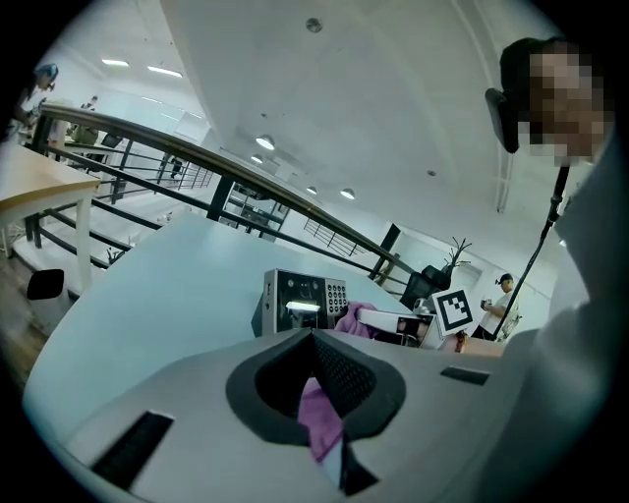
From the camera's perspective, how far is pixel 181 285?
0.20 m

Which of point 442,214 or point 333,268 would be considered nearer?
point 333,268

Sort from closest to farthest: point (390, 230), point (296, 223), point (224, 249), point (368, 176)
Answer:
1. point (224, 249)
2. point (368, 176)
3. point (390, 230)
4. point (296, 223)

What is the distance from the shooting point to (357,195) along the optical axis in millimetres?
4919

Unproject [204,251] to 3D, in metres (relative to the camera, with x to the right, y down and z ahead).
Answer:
(-0.278, 0.006, 0.322)

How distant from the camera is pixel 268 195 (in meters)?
0.69

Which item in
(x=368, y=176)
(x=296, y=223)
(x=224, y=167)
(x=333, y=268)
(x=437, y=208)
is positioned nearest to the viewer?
(x=224, y=167)

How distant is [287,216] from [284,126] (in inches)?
176.71

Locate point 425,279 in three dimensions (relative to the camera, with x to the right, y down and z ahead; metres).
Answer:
(1.281, 0.350, 1.490)

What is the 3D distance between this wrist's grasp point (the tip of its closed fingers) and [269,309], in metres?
0.10

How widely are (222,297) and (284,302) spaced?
139 millimetres

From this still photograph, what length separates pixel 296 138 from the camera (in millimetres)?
3690

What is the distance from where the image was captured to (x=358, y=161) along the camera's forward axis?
3.54m

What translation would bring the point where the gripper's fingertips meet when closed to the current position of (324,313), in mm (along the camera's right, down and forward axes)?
(6, 47, 110)

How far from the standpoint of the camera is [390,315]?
20.9 cm

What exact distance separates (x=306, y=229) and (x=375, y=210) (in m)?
3.52

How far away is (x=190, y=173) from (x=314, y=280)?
5.33 metres

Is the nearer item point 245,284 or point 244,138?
point 245,284

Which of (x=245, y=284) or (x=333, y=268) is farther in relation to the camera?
(x=333, y=268)

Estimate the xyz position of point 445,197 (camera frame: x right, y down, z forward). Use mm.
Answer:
(2933, -1170, 2609)

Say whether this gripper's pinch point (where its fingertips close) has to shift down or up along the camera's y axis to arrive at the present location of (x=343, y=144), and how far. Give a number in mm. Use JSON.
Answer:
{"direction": "up", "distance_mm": 2719}

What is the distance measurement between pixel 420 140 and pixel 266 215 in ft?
21.54

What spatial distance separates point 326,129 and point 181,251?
160.00 inches

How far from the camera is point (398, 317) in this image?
0.20 metres

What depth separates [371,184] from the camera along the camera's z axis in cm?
397.2

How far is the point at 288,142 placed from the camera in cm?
400.9

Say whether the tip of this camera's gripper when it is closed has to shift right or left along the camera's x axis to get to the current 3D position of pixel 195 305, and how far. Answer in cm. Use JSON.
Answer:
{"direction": "left", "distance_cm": 19.3}
